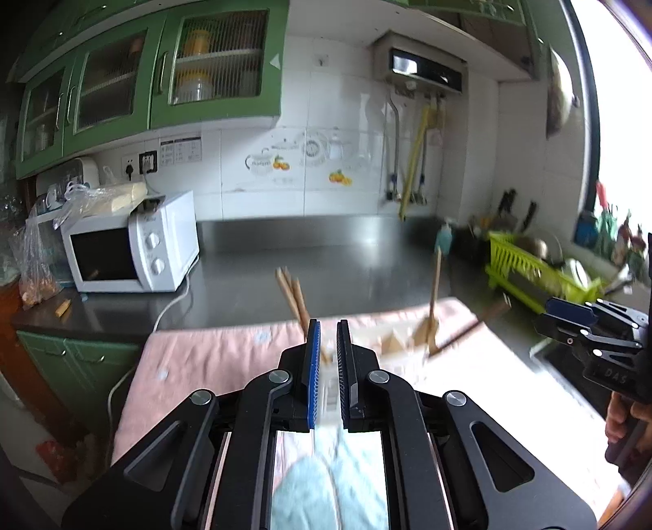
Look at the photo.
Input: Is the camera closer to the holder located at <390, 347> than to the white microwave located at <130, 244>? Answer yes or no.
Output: yes
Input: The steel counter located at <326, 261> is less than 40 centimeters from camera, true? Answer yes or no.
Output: no
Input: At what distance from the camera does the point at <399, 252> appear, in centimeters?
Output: Roughly 101 centimeters.
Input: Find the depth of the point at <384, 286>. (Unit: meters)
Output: Maybe 0.74 meters.
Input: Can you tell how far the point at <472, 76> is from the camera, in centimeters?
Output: 74 centimeters from the camera.
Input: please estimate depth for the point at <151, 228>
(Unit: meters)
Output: Depth: 0.53 meters.
